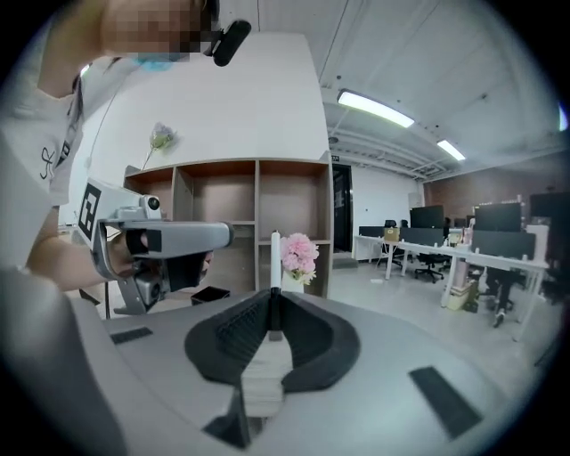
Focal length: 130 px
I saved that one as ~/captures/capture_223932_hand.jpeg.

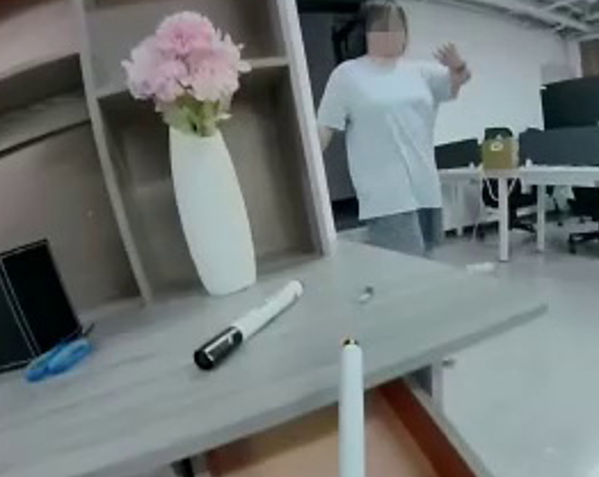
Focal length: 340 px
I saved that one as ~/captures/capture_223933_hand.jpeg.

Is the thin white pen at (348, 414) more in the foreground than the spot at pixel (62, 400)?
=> yes
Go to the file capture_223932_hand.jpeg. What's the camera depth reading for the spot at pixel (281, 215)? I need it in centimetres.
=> The depth is 55.4 centimeters.
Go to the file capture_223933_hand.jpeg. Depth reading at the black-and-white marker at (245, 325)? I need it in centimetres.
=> Maybe 26.3 centimeters.
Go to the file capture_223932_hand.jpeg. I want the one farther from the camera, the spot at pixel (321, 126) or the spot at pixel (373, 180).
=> The spot at pixel (373, 180) is more distant.
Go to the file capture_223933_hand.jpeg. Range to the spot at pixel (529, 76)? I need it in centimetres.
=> It's roughly 379.3 centimeters from the lens.
